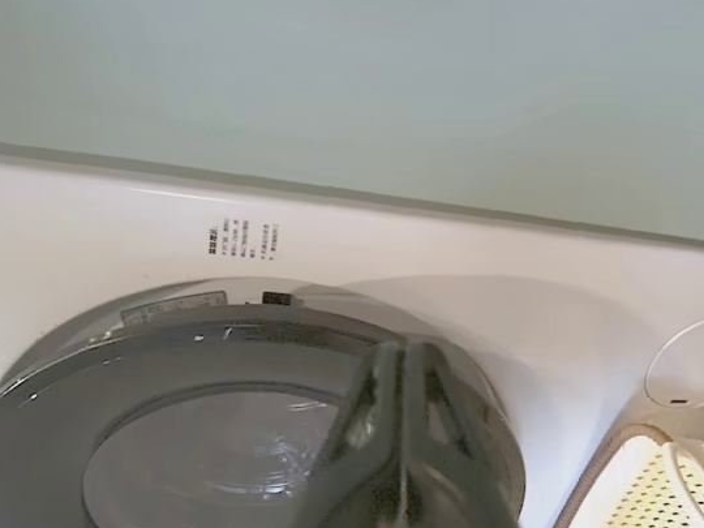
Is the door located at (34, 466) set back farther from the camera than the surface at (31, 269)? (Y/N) Y
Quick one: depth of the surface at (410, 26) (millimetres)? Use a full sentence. The range from the camera to the surface at (410, 26) is 374 mm.
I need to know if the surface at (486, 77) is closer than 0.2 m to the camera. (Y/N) N
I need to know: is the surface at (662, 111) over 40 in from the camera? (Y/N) N
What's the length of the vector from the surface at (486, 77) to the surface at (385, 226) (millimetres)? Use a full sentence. The actual distance between the surface at (486, 77) and the surface at (385, 226) is close to 118 mm.
